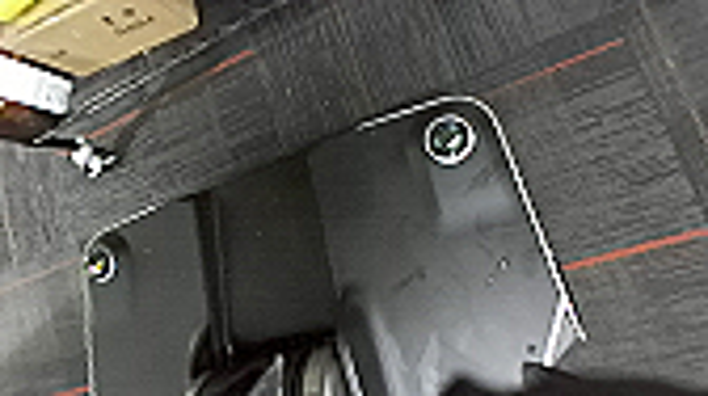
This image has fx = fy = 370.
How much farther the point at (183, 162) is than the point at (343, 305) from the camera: 18.1 inches.
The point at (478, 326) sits 15.0 inches from the camera.
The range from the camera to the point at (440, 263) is 15.7 inches.
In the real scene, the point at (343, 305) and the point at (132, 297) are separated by 13.0 inches, point to point.
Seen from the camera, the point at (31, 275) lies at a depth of 40.6 inches.
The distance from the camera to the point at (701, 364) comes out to 22.1 inches.
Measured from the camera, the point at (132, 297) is 21.2 inches away.
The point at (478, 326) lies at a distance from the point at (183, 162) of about 30.0 inches.
